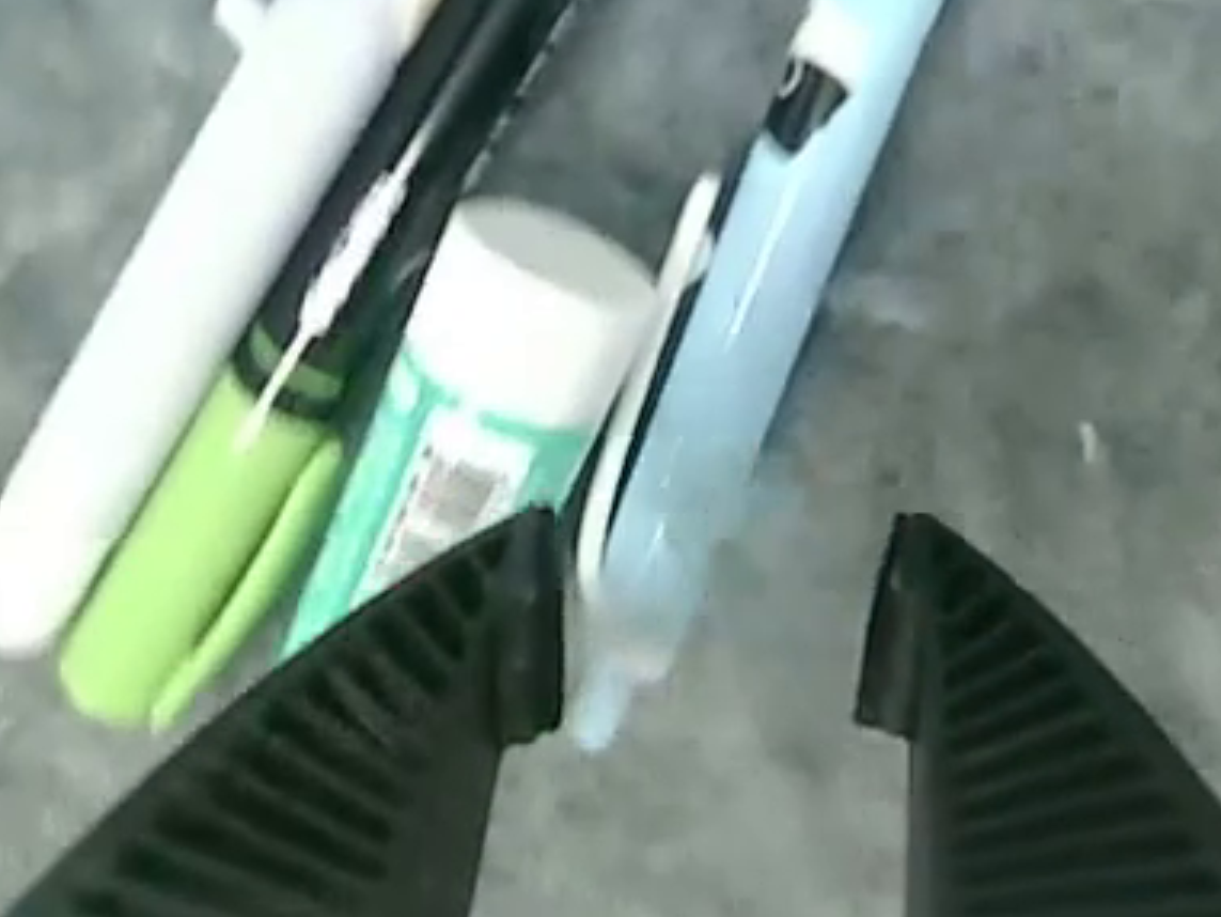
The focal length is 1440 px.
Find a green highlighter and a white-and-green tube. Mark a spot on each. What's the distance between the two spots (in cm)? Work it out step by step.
Green highlighter: pixel (213, 562), depth ~ 13.8 cm
White-and-green tube: pixel (472, 399), depth ~ 12.6 cm
Difference across the image ~ 3.1 cm
Depth difference = 13.8 - 12.6 = 1.2 cm
Total distance = sqrt(difference across the image**2 + depth difference**2) = sqrt(3.1**2 + 1.2**2) = 3.3 cm
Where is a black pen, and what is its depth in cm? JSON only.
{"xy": [437, 177], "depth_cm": 12.8}
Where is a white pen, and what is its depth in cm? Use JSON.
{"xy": [245, 251], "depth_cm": 13.1}
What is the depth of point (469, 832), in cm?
10.9
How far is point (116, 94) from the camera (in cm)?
13.3
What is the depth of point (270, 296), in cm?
13.3
